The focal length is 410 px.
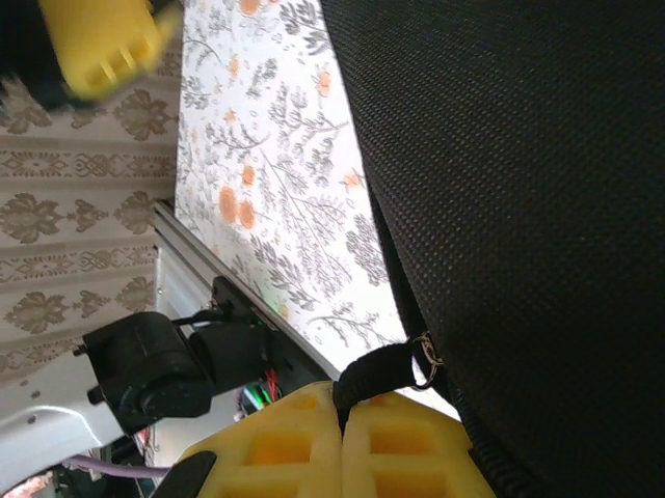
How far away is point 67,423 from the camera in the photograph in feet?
0.899

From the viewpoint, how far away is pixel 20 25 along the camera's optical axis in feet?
0.553

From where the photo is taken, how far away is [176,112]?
572mm

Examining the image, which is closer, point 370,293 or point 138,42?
point 138,42

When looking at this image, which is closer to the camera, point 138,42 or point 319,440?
point 319,440

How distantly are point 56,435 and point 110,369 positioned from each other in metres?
0.050

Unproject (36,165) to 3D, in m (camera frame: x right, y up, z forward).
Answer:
(-0.368, 0.103, 0.494)

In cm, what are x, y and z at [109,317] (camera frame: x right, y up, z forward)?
(-35.7, -11.0, 63.6)

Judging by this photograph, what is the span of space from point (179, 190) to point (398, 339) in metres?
0.382

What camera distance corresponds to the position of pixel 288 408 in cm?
7.7

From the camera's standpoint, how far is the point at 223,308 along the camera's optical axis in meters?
0.442

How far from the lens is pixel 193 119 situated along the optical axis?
473mm

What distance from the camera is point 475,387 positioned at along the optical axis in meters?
0.065

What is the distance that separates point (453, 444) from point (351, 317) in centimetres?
24.6

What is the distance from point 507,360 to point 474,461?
0.052 feet

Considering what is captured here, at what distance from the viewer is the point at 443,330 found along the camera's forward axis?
70 mm

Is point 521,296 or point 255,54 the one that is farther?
point 255,54
